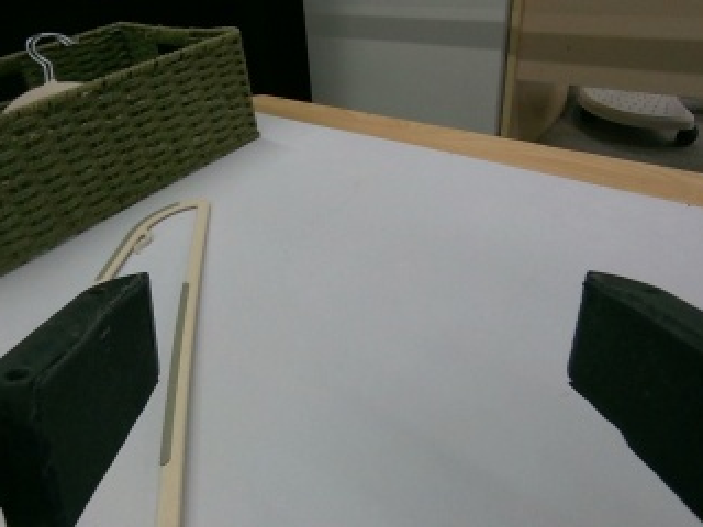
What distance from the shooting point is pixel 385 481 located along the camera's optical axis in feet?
0.744

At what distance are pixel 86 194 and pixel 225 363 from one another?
248 mm

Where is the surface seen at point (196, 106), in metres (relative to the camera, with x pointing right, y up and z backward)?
(-0.161, 0.163, -0.486)

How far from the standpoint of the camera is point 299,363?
289 mm

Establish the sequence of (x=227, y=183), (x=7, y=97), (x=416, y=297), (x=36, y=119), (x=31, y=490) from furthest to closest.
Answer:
1. (x=7, y=97)
2. (x=227, y=183)
3. (x=36, y=119)
4. (x=416, y=297)
5. (x=31, y=490)

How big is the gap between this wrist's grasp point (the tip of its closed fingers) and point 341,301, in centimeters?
21.6

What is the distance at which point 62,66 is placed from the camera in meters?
0.591

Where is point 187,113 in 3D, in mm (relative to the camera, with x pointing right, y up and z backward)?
(-169, 155, -480)

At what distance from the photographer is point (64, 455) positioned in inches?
2.48

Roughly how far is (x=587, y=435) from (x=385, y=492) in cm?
10.2

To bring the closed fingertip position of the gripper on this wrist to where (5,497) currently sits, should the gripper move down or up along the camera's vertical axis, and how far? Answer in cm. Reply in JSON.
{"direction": "down", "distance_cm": 2.4}

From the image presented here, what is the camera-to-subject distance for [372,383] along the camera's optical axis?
273 millimetres

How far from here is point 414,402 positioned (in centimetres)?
26.1

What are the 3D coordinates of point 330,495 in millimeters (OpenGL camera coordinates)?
(-10, -109, -224)

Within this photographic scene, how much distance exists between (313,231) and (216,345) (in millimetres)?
135

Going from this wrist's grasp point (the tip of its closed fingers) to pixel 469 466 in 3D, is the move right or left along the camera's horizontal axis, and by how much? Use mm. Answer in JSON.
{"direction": "right", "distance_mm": 54}

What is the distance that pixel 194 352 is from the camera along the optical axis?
30.3 centimetres

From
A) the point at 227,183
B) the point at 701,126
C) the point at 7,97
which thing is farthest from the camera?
the point at 701,126

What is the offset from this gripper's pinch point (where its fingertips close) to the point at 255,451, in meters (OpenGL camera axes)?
(-0.051, -0.091, -0.132)

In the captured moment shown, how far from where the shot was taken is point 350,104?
1701 millimetres

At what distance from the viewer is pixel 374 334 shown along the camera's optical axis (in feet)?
0.992

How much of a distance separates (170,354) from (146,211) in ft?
0.667

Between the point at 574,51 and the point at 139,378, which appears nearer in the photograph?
the point at 139,378

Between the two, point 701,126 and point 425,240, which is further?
point 701,126

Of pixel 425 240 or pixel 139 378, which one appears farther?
pixel 425 240

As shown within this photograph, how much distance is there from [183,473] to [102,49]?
604mm

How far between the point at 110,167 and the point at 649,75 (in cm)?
133.6
